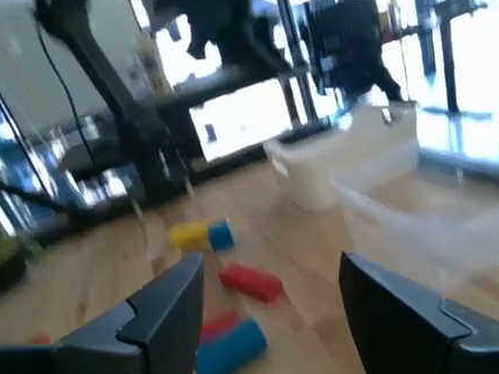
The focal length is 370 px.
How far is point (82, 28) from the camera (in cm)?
64.9
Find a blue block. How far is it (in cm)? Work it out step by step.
Position in the image: (235, 349)
Edge pixels: (220, 337), (237, 368)
Size in the image = sqrt((237 - 220)^2 + (368 - 337)^2) = 35 px
Physical size: about 2.8 cm
Distance from the camera = focal length * physical size / size in the image = 370 * 2.8 / 35 = 29.6 cm
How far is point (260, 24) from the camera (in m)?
0.498
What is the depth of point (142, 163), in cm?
70.0
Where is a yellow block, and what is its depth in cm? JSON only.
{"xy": [189, 234], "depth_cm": 53.6}
